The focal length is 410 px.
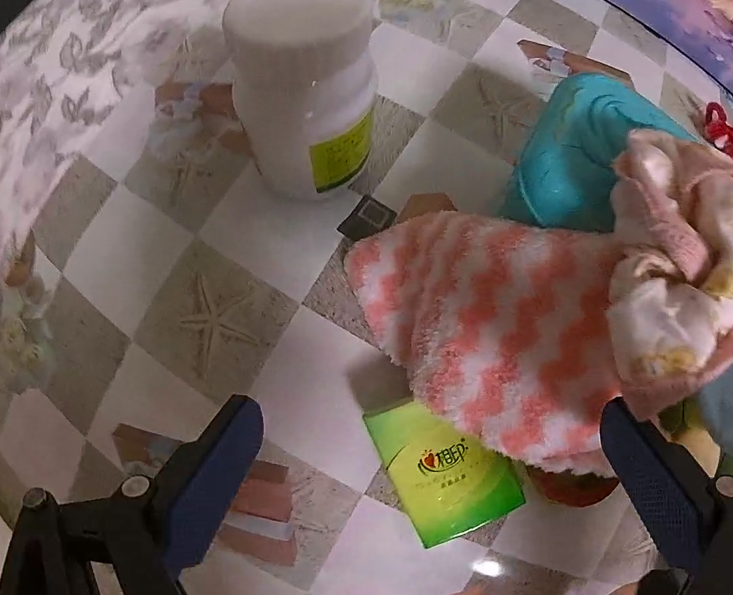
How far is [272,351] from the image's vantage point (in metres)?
0.184

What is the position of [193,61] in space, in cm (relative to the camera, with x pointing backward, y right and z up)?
(-22.3, -12.1, 15.3)

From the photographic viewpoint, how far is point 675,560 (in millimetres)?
54

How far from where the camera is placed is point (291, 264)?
19.4cm

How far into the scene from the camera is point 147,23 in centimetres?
23.4

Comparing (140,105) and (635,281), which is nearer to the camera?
(635,281)

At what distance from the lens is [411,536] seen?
16.6 cm

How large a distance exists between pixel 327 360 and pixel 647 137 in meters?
0.154

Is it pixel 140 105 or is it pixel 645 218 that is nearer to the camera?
pixel 645 218

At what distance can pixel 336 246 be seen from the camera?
0.196 metres

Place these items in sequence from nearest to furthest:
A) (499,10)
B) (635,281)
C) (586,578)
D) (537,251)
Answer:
(635,281)
(537,251)
(586,578)
(499,10)

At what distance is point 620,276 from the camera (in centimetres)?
8.7

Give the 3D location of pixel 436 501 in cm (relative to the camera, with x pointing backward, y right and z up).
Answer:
(-14.8, 2.5, -8.2)

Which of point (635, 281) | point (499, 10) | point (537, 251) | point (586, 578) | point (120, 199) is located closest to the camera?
point (635, 281)

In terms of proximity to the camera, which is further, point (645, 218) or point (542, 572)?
point (542, 572)

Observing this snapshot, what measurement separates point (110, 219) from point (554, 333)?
0.225m

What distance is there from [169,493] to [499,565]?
0.165 meters

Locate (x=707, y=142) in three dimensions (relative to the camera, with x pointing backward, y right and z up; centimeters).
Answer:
(-21.9, 26.0, 12.1)

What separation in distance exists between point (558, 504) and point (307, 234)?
0.600ft

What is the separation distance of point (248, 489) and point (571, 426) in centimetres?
14.0

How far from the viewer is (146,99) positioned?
21.6 cm

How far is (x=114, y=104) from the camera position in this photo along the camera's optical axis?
0.215 m

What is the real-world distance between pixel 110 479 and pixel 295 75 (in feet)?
0.665
